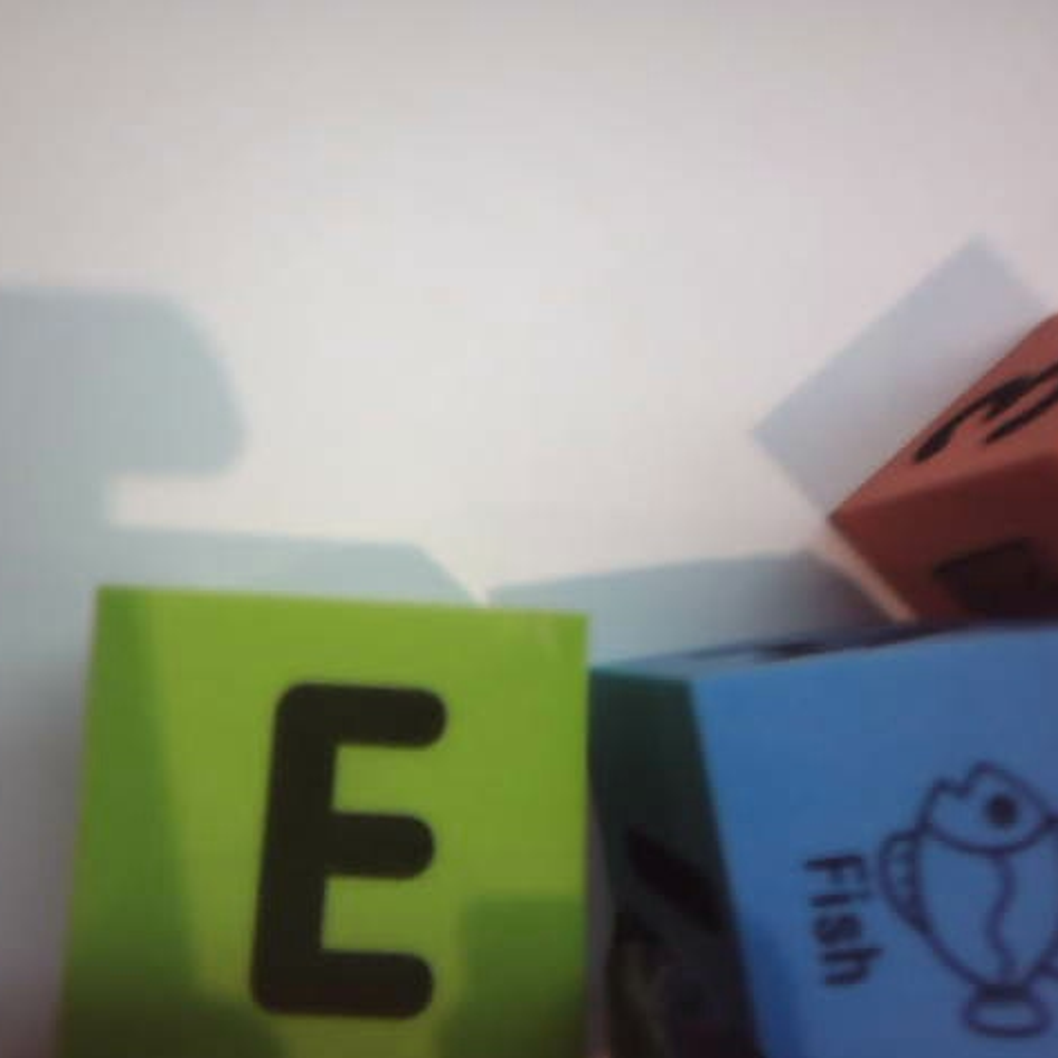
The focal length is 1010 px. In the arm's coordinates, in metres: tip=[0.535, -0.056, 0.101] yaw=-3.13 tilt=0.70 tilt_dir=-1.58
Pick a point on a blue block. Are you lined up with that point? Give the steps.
Blue block: pixel (839, 828)
Where the gripper would land, going straight down: (280, 944)
Error right in the picture ≈ 0.054 m
Error up in the picture ≈ 0.011 m
Picture right, in the arm's axes = (cos(yaw), sin(yaw)) = (cos(-3.13), sin(-3.13)) = (-1.000, -0.012)
Picture up, in the arm's axes = (-sin(yaw), cos(yaw)) = (0.012, -1.000)
Move = error right × picture right + error up × picture up = 0.054 × (-1.000, -0.012) + 0.011 × (0.012, -1.000) = (-0.054, -0.012) m
New position = tip + move = (0.535, -0.056) + (-0.054, -0.012) = (0.481, -0.068) m
Distance to move = √((-0.054)² + (-0.012)²) = 0.055 m
Lined up (within 0.02 m)? 0.055 ≥ 0.02, so no
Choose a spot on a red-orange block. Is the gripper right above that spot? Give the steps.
Red-orange block: pixel (965, 520)
Where the gripper would land, going straight down: (280, 944)
Error right in the picture ≈ 0.083 m
Error up in the picture ≈ 0.048 m
Picture right, in the arm's axes = (cos(yaw), sin(yaw)) = (cos(-3.13), sin(-3.13)) = (-1.000, -0.012)
Picture up, in the arm's axes = (-sin(yaw), cos(yaw)) = (0.012, -1.000)
Move = error right × picture right + error up × picture up = 0.083 × (-1.000, -0.012) + 0.048 × (0.012, -1.000) = (-0.082, -0.049) m
New position = tip + move = (0.535, -0.056) + (-0.082, -0.049) = (0.453, -0.105) m
Distance to move = √((-0.082)² + (-0.049)²) = 0.096 m
Lined up (within 0.02 m)? 0.096 ≥ 0.02, so no
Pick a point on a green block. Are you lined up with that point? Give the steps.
Green block: pixel (332, 844)
Where the gripper would land, going straight down: (280, 944)
Error right in the picture ≈ 0.005 m
Error up in the picture ≈ 0.009 m
Picture right, in the arm's axes = (cos(yaw), sin(yaw)) = (cos(-3.13), sin(-3.13)) = (-1.000, -0.012)
Picture up, in the arm's axes = (-sin(yaw), cos(yaw)) = (0.012, -1.000)
Move = error right × picture right + error up × picture up = 0.005 × (-1.000, -0.012) + 0.009 × (0.012, -1.000) = (-0.005, -0.009) m
New position = tip + move = (0.535, -0.056) + (-0.005, -0.009) = (0.530, -0.065) m
Distance to move = √((-0.005)² + (-0.009)²) = 0.010 m
Lined up (within 0.02 m)? 0.010 < 0.02, so yes
